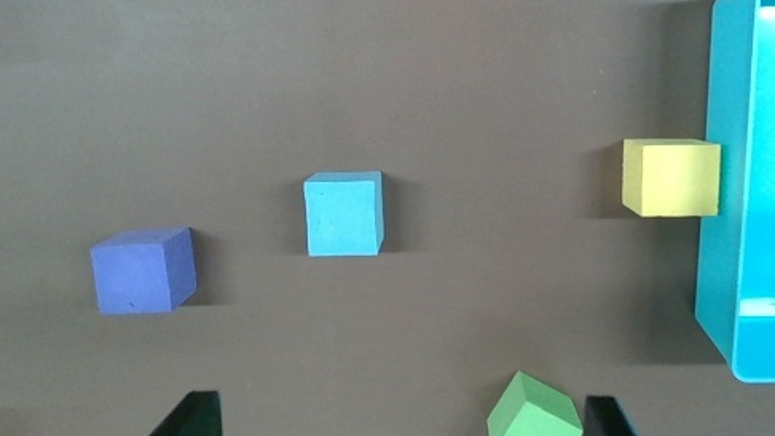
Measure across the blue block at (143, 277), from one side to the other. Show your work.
Actual size ≈ 7.3 cm
Edge pixels: (141, 230), (146, 311)
Size in the image = √((146 − 141)² + (311 − 230)²) = 81 px
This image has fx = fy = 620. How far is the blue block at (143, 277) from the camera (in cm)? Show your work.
Depth = focal length × actual size / size in the image = 620 × 7.3 / 81 = 55.9 cm
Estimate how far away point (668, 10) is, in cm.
53.9
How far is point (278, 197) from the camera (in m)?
0.567
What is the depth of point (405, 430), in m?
0.603
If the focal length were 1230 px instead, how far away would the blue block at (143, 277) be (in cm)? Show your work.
Depth = focal length × actual size / size in the image = 1230 × 7.3 / 81 = 110.9 cm
